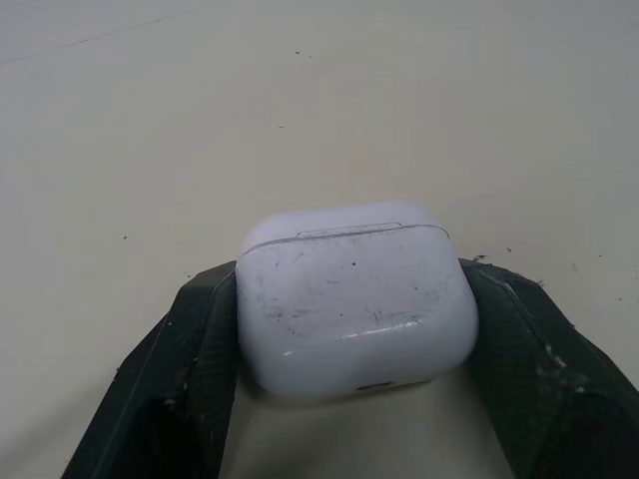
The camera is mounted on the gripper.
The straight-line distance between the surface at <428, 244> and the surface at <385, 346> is 1.0 inches.
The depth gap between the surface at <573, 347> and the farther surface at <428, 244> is 1.0 inches.
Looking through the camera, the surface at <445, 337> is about 3.0 inches away.
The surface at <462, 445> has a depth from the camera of 3.3 inches.
